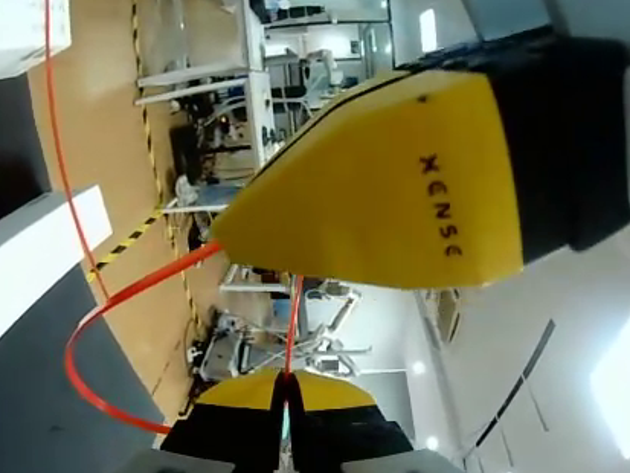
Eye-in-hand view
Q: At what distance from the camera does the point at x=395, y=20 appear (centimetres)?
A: Roughly 450.2cm.
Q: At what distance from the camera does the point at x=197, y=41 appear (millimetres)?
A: The camera is 2388mm from the point at x=197, y=41.
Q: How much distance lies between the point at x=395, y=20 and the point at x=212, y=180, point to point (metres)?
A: Approximately 4.328m.
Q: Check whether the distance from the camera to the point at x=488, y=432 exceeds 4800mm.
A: Nope
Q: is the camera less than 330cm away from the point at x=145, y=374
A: Yep
